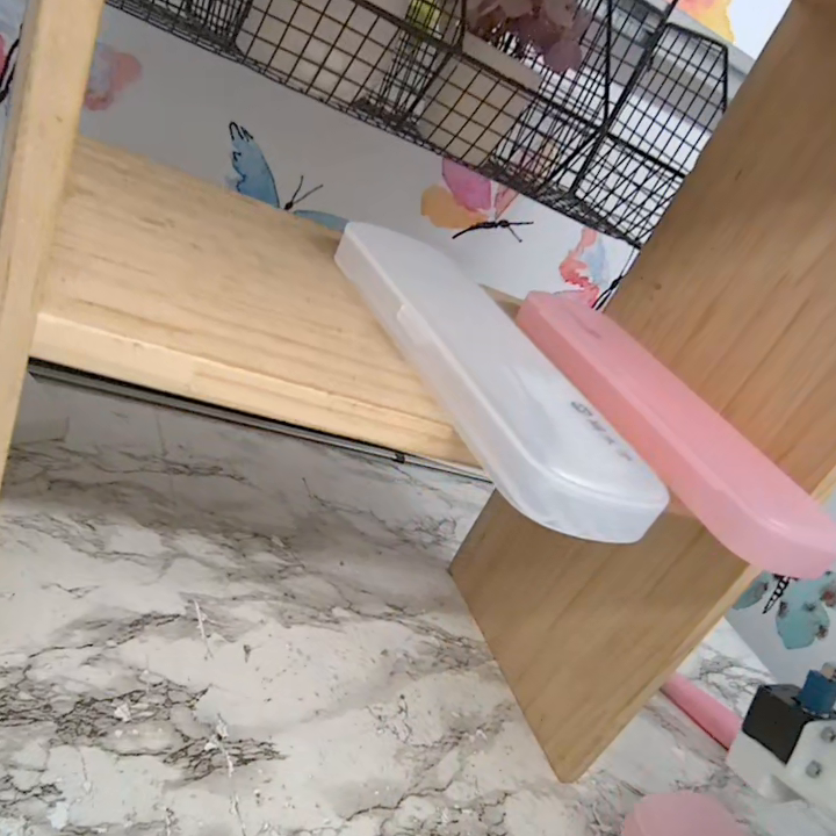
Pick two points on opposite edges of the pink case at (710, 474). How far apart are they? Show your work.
Physical size ≈ 19.2 cm
Edge pixels: (522, 307), (821, 573)
Apparent size = √((821 - 522)² + (573 - 307)²) = 400 px
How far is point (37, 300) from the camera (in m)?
0.228
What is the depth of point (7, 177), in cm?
20.8
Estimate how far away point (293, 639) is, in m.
0.507
